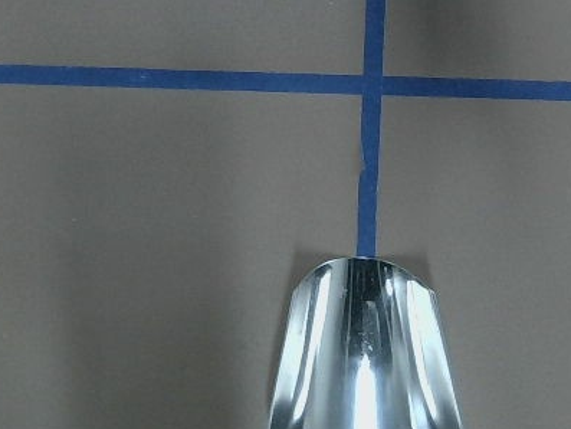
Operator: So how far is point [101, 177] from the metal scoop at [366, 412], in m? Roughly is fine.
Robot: Straight line: 0.18 m.
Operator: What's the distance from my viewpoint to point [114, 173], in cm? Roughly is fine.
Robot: 35 cm, roughly.
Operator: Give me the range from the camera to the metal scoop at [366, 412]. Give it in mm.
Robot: It's 327 mm away.
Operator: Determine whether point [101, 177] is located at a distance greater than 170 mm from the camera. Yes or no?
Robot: yes
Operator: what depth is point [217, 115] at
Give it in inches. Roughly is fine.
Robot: The camera is 14 in from point [217, 115].
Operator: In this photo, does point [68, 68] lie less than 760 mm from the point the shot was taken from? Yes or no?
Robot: yes
